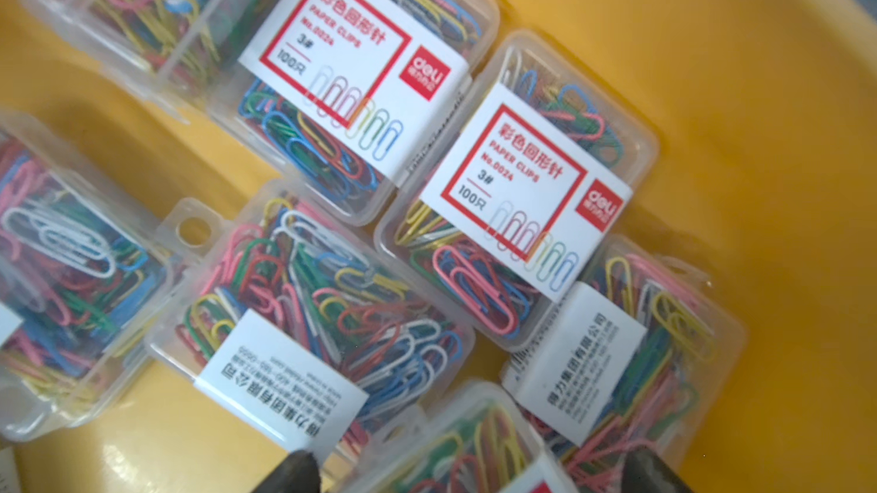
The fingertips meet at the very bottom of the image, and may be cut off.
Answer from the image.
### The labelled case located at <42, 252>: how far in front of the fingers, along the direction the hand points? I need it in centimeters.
Approximately 2.1 centimeters.

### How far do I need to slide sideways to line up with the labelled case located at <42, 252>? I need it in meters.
Around 0.104 meters to the left.

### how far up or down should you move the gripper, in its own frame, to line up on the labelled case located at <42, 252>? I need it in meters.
It's 0.044 meters up.

